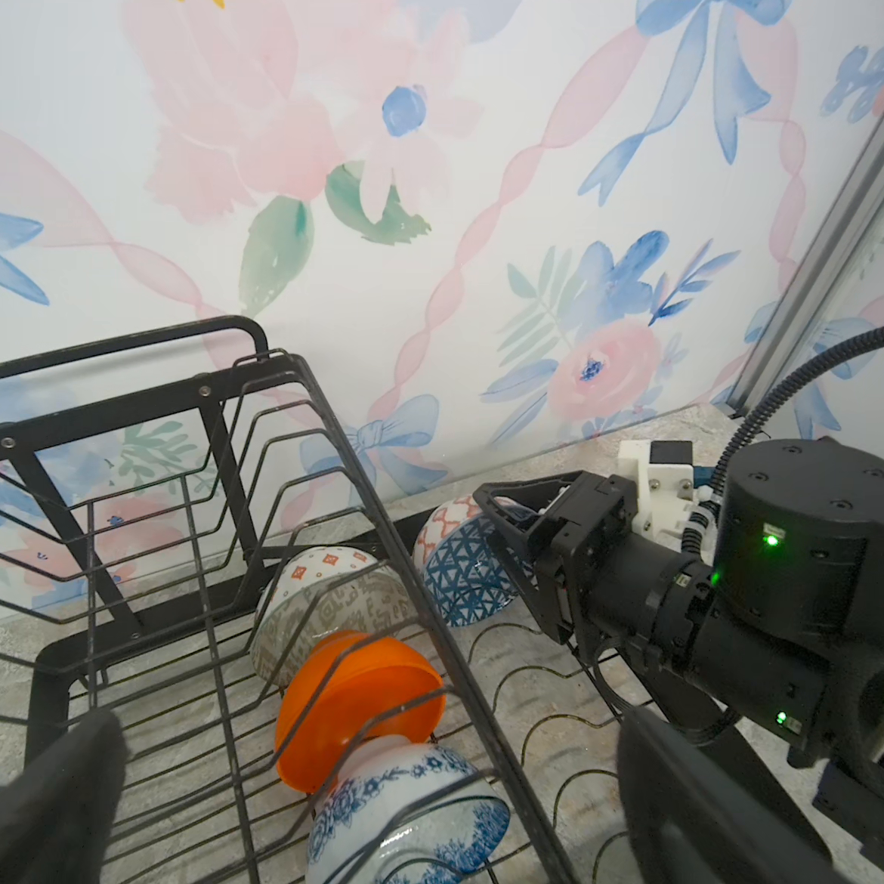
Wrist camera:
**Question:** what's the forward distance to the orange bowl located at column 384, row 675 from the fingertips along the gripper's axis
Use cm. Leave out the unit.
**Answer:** 15.3

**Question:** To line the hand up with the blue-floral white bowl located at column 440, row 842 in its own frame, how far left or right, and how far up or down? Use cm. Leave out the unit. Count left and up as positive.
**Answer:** [-4.5, -25.8]

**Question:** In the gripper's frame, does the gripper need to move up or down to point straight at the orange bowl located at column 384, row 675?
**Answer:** down

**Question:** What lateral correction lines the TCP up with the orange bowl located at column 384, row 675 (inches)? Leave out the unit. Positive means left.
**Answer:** -0.4

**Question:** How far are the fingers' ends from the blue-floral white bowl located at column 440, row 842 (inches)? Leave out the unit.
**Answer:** 11.3

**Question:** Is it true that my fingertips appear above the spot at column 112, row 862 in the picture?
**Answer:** yes

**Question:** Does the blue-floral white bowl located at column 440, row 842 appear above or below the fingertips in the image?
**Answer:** below

